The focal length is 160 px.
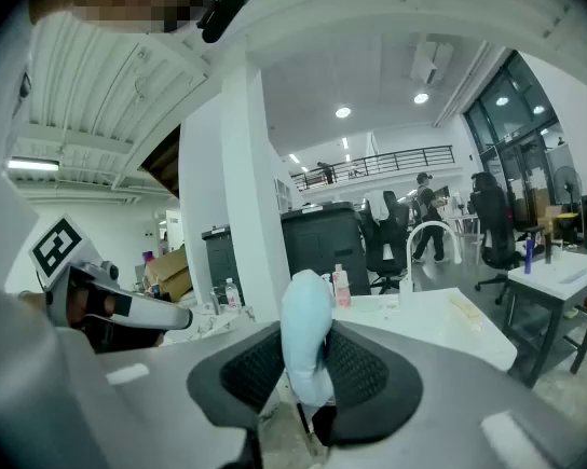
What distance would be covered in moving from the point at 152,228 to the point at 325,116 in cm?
635.8

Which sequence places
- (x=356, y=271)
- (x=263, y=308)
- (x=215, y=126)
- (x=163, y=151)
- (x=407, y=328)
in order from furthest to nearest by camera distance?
(x=163, y=151) → (x=215, y=126) → (x=356, y=271) → (x=263, y=308) → (x=407, y=328)

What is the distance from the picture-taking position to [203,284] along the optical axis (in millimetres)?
1414

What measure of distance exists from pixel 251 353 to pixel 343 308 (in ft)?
2.382

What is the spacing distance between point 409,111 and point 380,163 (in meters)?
2.291

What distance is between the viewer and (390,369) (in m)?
0.045

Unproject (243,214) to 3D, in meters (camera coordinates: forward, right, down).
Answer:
(0.866, -0.272, -0.112)

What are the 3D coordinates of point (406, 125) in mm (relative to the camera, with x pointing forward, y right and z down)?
(4895, 4337, -4343)

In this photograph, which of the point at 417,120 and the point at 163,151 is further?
the point at 417,120

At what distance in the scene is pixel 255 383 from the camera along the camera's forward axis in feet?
0.219

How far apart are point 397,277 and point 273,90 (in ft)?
18.700

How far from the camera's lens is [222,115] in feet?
3.003

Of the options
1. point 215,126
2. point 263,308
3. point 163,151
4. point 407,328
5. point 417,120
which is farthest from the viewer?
point 417,120

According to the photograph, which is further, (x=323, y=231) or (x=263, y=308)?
(x=323, y=231)

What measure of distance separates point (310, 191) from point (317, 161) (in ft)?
4.619

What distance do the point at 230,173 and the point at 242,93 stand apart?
56.4 centimetres

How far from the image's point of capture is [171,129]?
5.029 ft

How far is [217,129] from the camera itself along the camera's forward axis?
1.367 metres

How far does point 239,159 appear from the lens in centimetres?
86.8

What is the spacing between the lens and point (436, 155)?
4419 mm

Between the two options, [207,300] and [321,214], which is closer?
[321,214]

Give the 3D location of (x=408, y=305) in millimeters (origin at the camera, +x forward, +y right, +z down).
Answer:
(563, 486, 302)

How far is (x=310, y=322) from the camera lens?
8.1 cm
